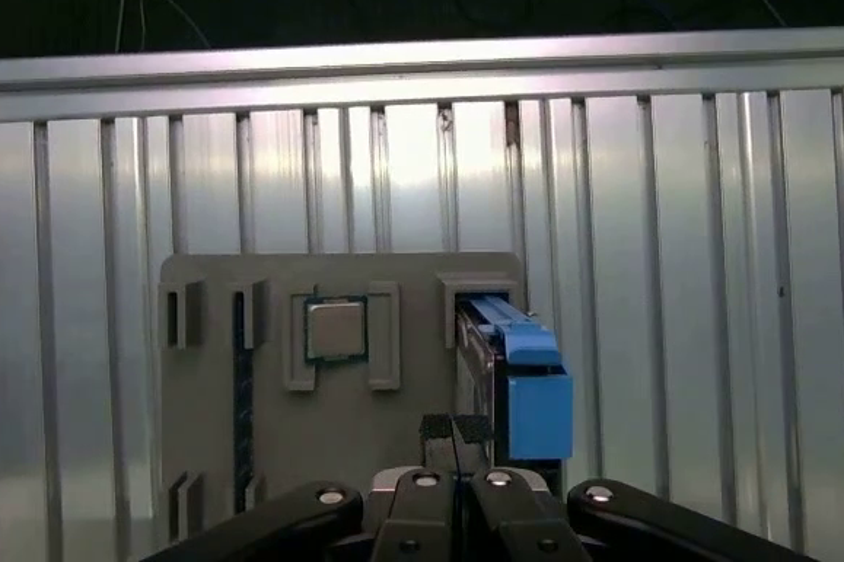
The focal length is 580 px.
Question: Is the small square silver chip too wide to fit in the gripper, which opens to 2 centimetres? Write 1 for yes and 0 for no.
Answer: 1

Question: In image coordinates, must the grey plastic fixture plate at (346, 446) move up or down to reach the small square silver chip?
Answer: up

